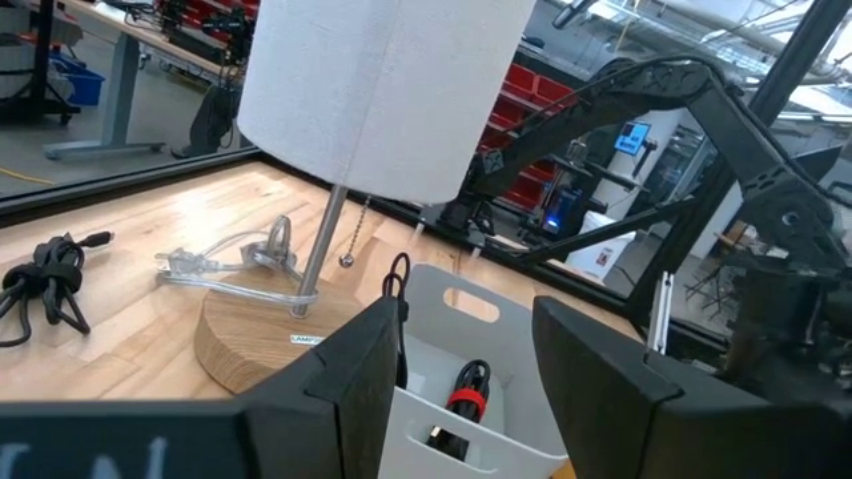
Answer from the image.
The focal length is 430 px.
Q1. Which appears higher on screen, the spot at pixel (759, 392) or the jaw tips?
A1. the jaw tips

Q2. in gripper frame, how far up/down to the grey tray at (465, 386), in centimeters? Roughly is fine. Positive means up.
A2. -18

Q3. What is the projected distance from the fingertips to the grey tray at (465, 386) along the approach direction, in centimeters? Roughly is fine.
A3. 21

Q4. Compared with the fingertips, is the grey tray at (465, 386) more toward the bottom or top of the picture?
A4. bottom

